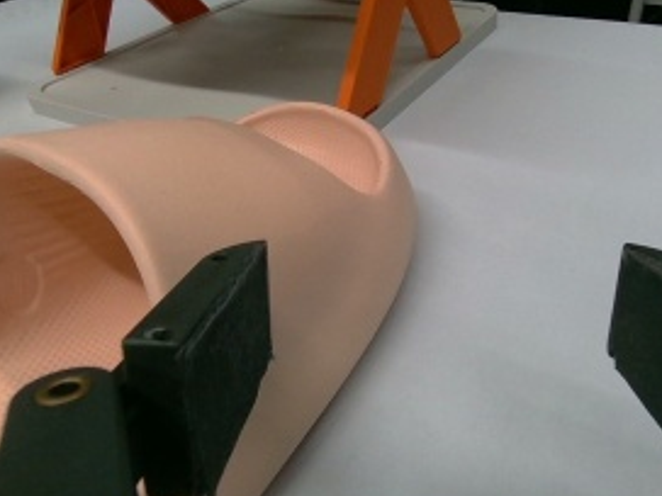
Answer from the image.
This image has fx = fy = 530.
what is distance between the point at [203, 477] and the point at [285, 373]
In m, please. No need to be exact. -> Approx. 0.06 meters
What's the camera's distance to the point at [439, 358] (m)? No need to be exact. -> Approx. 0.17 meters
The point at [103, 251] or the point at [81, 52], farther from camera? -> The point at [81, 52]
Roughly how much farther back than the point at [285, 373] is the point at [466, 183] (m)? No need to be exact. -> Approx. 0.10 meters
